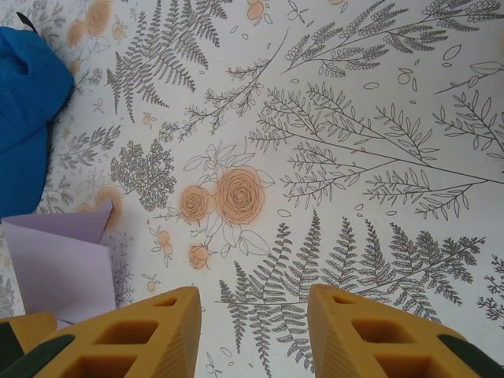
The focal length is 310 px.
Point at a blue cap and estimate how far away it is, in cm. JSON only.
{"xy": [35, 79], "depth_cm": 29.7}
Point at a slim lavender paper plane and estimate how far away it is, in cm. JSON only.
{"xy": [60, 261], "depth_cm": 25.9}
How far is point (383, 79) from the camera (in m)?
0.170
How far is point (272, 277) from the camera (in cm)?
19.9
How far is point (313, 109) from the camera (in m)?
0.190
